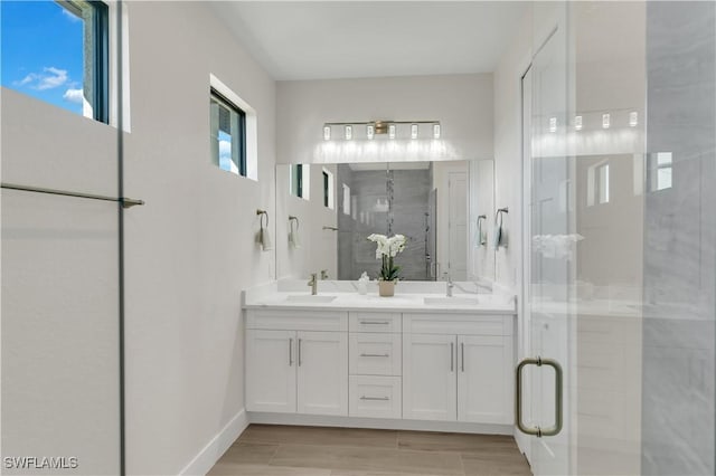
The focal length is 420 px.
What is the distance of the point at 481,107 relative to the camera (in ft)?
11.4

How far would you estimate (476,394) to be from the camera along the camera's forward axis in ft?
9.33

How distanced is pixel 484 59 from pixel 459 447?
2.79 m

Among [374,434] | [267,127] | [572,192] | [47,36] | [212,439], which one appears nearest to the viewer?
[572,192]

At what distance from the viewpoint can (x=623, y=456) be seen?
2.09 ft

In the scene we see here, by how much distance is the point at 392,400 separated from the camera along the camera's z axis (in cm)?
291

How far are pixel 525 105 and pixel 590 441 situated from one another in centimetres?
222

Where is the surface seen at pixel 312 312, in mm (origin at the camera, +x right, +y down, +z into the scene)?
(-325, 533, 2986)

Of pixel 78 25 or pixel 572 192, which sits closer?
pixel 572 192

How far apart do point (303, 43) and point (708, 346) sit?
2965mm

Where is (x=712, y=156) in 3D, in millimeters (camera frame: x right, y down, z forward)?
(401, -92, 472)

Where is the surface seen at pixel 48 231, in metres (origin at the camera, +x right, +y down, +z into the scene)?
(-0.97, -0.02, 1.31)

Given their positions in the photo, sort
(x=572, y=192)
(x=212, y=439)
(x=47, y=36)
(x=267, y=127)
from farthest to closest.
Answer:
(x=267, y=127) > (x=212, y=439) > (x=47, y=36) > (x=572, y=192)

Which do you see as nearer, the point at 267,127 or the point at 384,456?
the point at 384,456

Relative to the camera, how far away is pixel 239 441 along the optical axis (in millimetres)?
2775

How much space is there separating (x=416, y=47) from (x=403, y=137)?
0.80 metres

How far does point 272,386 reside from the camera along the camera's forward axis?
300cm

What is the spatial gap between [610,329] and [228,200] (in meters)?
2.40

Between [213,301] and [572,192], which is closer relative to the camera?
[572,192]

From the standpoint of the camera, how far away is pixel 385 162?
3.67 meters

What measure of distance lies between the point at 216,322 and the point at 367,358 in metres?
1.06

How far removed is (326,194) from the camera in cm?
373

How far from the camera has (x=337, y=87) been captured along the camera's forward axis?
11.9 feet
